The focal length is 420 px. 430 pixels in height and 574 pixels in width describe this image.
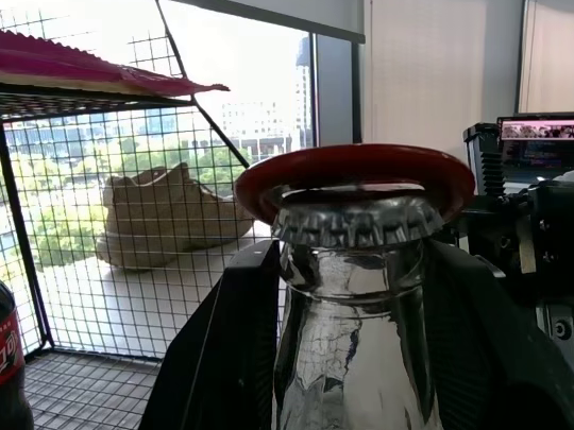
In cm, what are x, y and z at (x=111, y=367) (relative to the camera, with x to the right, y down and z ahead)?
(-13.9, 12.1, 33.1)

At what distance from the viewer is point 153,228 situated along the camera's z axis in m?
0.54

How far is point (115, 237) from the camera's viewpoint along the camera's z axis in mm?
538

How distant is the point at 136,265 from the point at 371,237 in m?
0.52

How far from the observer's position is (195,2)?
769 millimetres

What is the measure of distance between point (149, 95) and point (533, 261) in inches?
7.75

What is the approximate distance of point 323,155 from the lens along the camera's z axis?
0.07 m

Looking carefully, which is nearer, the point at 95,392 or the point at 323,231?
the point at 323,231

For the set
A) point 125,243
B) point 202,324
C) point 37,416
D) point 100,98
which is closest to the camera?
point 202,324

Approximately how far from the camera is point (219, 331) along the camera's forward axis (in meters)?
0.07

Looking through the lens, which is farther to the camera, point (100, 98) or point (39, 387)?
point (39, 387)

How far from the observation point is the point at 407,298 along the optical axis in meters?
0.08

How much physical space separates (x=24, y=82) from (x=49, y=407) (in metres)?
0.24

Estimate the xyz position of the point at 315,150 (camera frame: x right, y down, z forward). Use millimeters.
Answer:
(5, -11, 71)

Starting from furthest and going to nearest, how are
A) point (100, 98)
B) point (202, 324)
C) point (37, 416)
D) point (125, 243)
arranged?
point (125, 243) > point (37, 416) > point (100, 98) > point (202, 324)

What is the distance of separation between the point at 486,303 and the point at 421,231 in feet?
0.06

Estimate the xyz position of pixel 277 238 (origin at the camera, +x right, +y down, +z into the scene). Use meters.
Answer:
(-0.002, 0.004, 0.081)

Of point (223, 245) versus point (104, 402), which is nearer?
point (104, 402)

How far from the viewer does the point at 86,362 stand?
341mm

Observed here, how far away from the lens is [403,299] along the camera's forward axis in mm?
82

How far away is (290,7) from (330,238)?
109.6 centimetres

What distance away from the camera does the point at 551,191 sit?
13.7 cm
